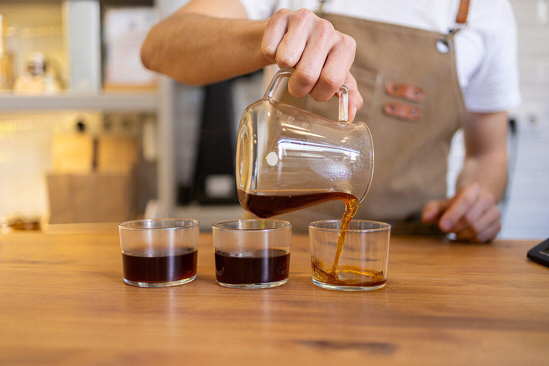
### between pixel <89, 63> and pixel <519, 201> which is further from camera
pixel <519, 201>

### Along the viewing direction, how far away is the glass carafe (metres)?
0.68

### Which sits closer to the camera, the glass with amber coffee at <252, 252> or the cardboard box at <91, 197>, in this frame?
glass with amber coffee

